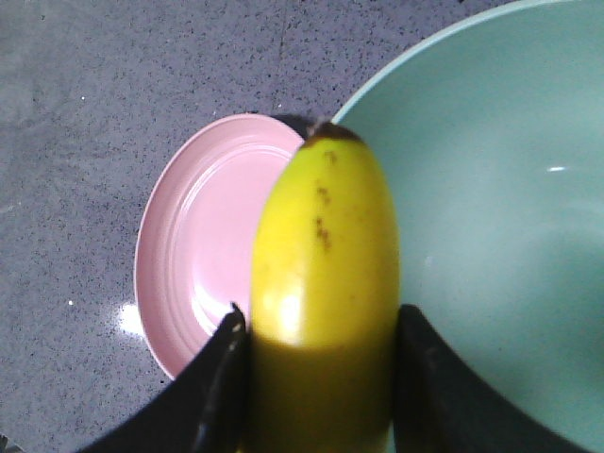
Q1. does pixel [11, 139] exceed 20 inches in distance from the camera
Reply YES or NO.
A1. YES

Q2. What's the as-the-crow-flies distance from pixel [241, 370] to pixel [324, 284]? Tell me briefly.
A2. Straight-line distance, pixel [241, 370] to pixel [324, 284]: 0.9 inches.

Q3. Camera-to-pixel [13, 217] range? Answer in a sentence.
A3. The camera is separated from pixel [13, 217] by 24.9 inches.

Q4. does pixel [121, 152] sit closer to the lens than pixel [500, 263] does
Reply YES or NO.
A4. NO

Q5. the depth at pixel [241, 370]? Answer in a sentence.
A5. Seen from the camera, pixel [241, 370] lies at a depth of 3.4 inches.

